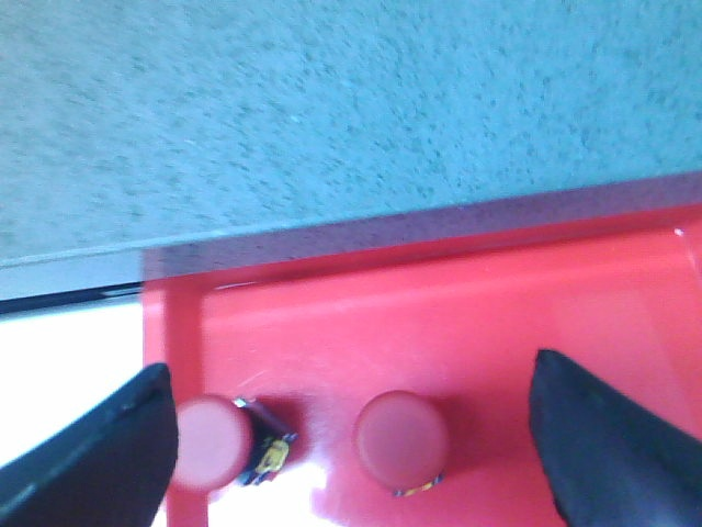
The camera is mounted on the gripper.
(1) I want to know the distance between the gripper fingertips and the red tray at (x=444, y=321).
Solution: That's about 0.196m.
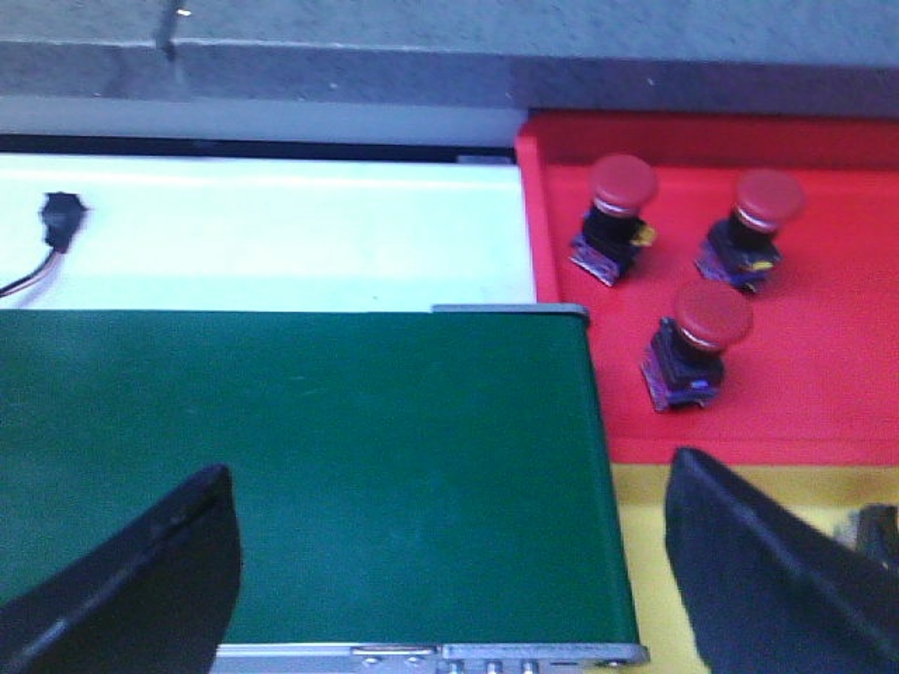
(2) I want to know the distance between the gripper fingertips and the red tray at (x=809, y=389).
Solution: That's about 0.350m.
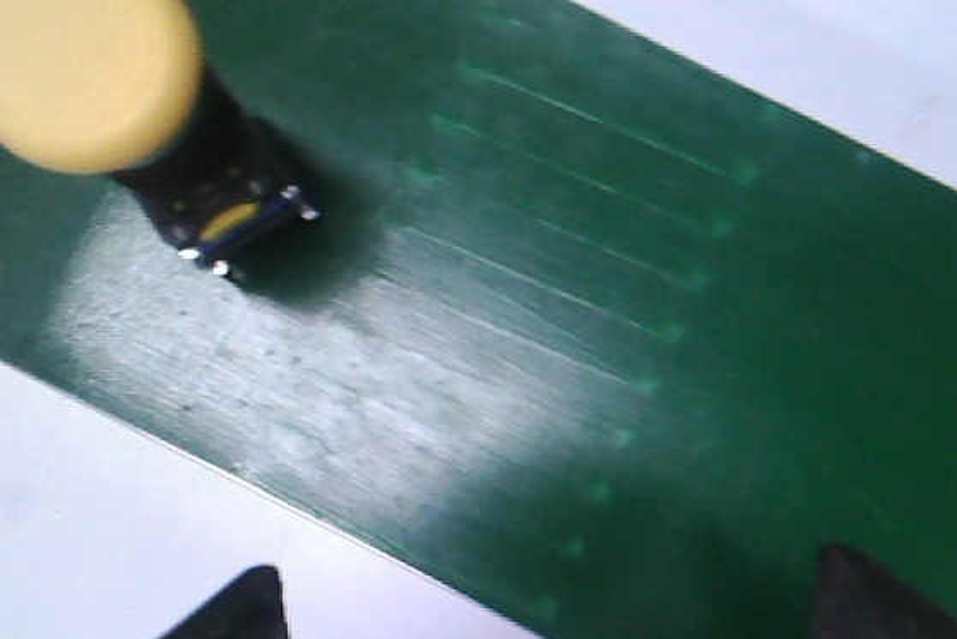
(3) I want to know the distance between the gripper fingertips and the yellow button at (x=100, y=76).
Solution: That's about 0.111m.
